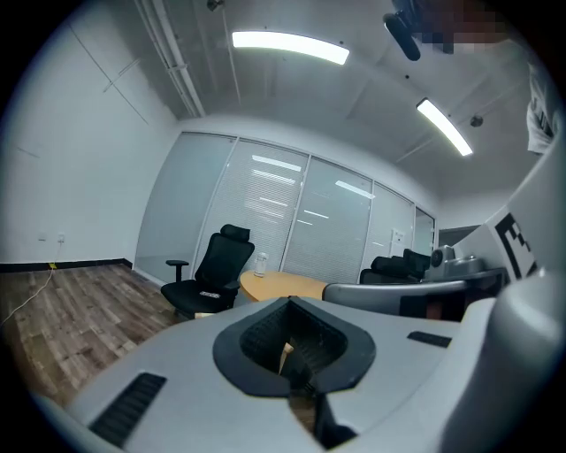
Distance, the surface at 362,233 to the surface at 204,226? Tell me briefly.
It comes to 2.02 meters.
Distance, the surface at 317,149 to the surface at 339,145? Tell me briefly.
It comes to 0.39 meters.
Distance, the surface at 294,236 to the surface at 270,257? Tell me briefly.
It comes to 0.37 meters.
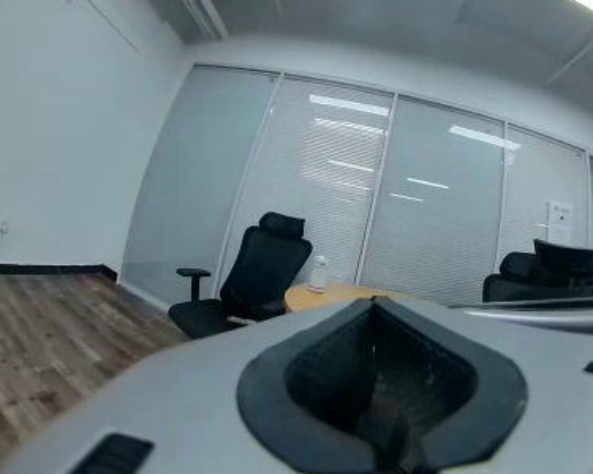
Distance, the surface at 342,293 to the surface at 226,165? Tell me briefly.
It comes to 1.38 meters.
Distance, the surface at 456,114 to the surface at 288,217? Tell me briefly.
It comes to 1.62 meters.
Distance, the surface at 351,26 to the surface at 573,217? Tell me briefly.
It comes to 2.83 meters.
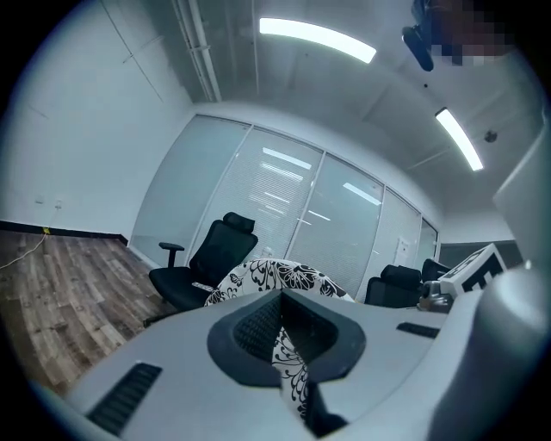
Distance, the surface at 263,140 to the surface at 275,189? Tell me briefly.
It comes to 0.72 meters.
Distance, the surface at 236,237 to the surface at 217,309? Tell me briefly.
It comes to 1.20 meters.
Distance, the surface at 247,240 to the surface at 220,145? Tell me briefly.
It comes to 1.30 meters.
